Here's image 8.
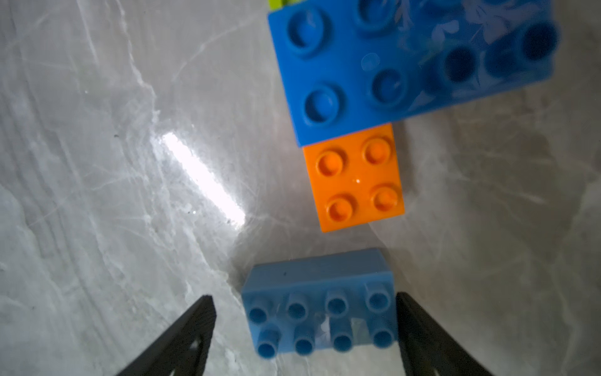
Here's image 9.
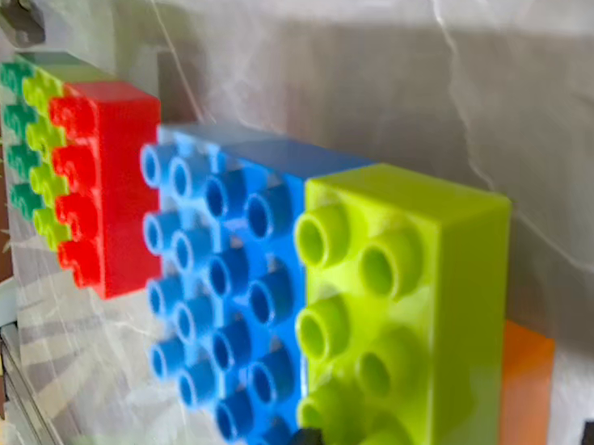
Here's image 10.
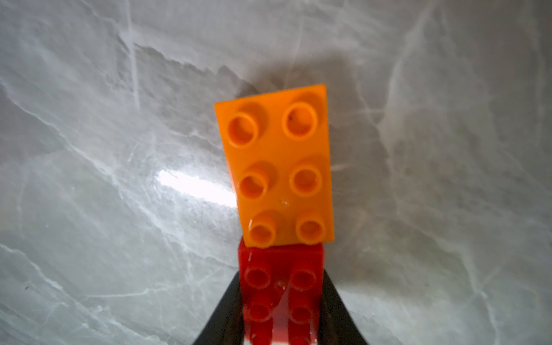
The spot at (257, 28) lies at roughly 65 mm from the camera.
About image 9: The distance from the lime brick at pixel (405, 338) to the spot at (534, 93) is 51 mm.
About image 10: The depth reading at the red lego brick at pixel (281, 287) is 75 mm.
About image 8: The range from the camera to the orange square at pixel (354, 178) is 79 mm.
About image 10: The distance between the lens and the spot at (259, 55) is 68 mm.
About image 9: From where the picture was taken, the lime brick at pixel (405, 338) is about 85 mm away.
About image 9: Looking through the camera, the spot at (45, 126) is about 227 mm away.
